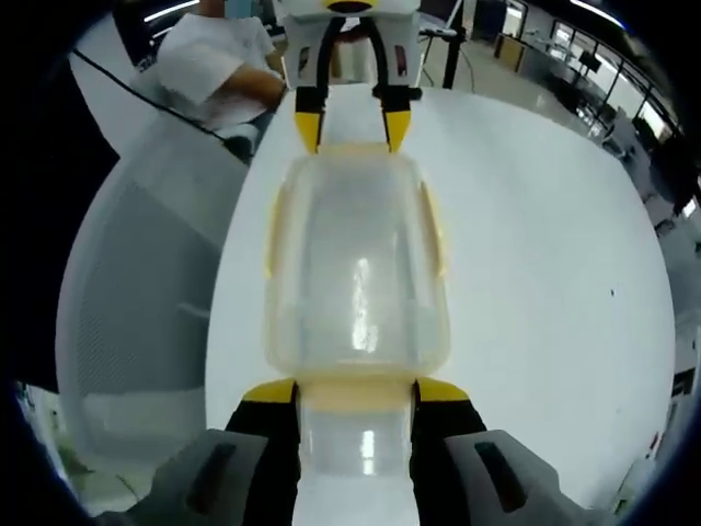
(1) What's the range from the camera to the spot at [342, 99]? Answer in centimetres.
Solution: 37.2 cm
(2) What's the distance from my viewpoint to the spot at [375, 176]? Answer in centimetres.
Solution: 20.7 cm
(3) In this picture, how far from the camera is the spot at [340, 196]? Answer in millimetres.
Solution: 202 mm
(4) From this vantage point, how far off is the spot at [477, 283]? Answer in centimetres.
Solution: 22.3 cm
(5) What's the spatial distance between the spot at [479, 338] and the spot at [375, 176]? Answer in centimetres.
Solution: 18.9 cm
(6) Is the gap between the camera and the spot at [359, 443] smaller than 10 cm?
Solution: no
